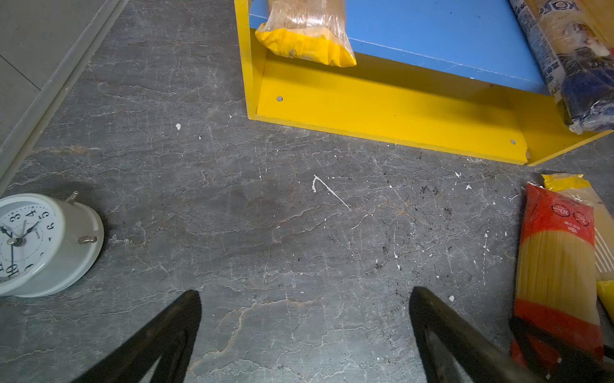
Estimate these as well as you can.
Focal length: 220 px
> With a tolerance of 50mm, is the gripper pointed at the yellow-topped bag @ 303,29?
no
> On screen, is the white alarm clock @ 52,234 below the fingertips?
No.
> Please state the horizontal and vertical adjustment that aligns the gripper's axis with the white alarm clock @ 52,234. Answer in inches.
The sideways and vertical offset from the gripper's axis to the white alarm clock @ 52,234 is 8.7in to the left and 1.4in down.
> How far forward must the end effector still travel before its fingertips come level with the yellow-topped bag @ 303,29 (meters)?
Approximately 0.127m.
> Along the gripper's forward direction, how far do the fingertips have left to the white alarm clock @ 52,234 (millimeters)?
90mm forward.
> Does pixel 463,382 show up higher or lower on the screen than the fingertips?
Pixel 463,382 is lower in the frame.
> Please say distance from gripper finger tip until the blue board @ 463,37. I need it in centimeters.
It measures 31.3cm.
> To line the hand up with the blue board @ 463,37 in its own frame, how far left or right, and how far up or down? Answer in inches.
The in-plane displacement from the gripper axis to the blue board @ 463,37 amounts to 7.2in to the right and 4.5in up.
